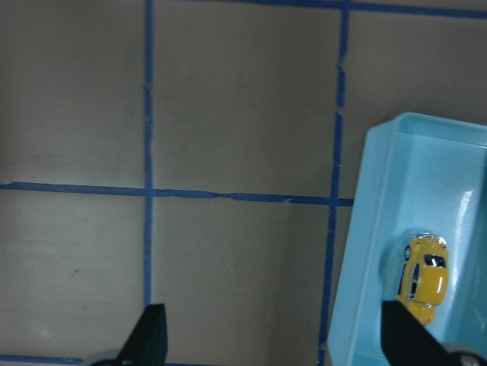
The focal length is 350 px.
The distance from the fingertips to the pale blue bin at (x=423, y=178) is 37 centimetres.
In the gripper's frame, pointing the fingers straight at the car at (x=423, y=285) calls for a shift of 20 centimetres right and 10 centimetres down.
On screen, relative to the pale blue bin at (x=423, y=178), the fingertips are lower.
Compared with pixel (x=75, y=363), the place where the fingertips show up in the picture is higher.
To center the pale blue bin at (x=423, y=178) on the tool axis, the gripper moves 21 centimetres right and 3 centimetres up.
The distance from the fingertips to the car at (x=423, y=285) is 34 centimetres.
